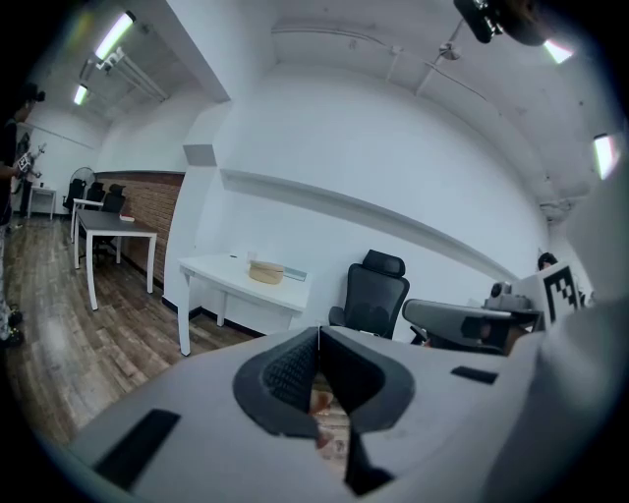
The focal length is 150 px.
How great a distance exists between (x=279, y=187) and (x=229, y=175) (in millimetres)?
541

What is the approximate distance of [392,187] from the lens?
3.536ft

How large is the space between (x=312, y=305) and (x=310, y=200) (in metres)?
0.926

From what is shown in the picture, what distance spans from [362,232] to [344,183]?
1.452 ft

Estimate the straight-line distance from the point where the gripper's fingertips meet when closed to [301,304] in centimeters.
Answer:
63.9

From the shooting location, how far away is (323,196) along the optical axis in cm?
125.2

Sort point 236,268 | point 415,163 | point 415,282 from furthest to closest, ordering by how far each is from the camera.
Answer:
point 415,282, point 415,163, point 236,268

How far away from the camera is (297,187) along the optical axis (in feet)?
3.961

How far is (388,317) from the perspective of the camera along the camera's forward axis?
1070 mm

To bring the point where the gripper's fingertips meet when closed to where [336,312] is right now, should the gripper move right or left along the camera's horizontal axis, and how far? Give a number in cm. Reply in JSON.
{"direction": "right", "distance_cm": 10.7}

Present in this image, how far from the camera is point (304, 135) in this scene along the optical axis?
1076 mm

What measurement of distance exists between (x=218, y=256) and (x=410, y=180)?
5.584 feet

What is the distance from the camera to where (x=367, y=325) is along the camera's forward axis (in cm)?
105.4

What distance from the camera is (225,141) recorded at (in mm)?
1029

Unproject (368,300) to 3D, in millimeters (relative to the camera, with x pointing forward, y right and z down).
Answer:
(1085, 401, 383)

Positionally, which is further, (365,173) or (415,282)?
(415,282)

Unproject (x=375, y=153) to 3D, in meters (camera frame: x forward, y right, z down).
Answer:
(1.068, 0.500, -0.819)

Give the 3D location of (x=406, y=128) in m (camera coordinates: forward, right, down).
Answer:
(1.044, 0.859, -1.175)

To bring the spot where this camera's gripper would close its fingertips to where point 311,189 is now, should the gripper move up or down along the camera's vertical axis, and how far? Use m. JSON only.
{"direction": "up", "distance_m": 0.567}

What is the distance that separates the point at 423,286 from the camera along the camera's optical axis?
1259 millimetres

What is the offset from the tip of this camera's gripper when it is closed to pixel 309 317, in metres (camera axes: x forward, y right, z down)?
(1.179, -0.075, 0.562)

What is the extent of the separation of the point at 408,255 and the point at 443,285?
0.573 metres

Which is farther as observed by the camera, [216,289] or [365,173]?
[216,289]

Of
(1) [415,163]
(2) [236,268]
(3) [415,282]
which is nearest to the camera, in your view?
(2) [236,268]

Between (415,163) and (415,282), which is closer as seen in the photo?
(415,163)

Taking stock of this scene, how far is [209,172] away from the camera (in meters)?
1.079

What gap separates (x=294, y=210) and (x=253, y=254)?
51.3cm
